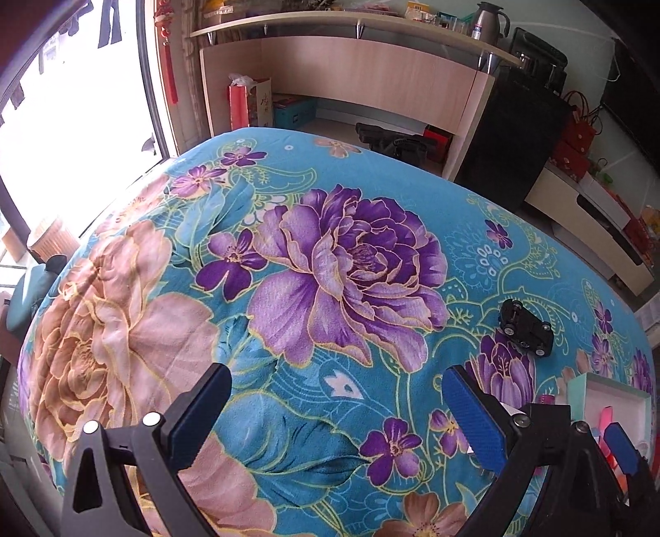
<question>Distance from the spot at pixel [241, 203] to the spot at pixel [220, 164]? Give it in inches.</question>
<answer>about 4.2 in</answer>
<question>between the spot at pixel [396, 412] and the spot at pixel [220, 164] which is further from camera</question>
<answer>the spot at pixel [220, 164]</answer>
<question>Where along the depth axis is the spot at pixel [241, 203], counting from the camera? Give it in inches.</question>
<answer>about 10.1 in</answer>
<question>What distance is the spot at pixel [479, 293] from the camera at? Give it in inches.</question>
<answer>about 8.8 in</answer>
<question>Is the spot at pixel [216, 220] or is the spot at pixel [178, 282] the farther one from the camera?</question>
<answer>the spot at pixel [216, 220]</answer>
<question>Tell me the distance between the camera and the spot at pixel [249, 411]. Give it in inches.</question>
<answer>about 5.9 in</answer>
<question>How much distance lies between the spot at pixel [479, 293] and the spot at pixel [396, 412], point to point? Give it in inches.</question>
<answer>about 5.7 in</answer>
